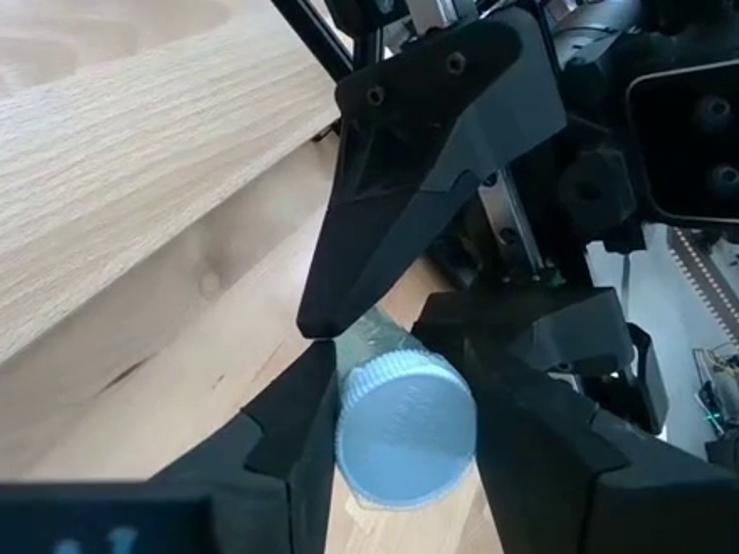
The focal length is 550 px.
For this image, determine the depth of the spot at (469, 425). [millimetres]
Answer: 94 mm.
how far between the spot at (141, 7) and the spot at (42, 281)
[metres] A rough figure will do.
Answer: approx 0.19 m
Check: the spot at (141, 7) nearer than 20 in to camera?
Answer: Yep
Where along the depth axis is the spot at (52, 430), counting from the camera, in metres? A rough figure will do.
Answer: About 0.24 m from the camera.
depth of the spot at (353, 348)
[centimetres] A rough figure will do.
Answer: The spot at (353, 348) sits about 11 cm away.
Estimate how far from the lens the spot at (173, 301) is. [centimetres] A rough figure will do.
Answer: 30 cm or so.
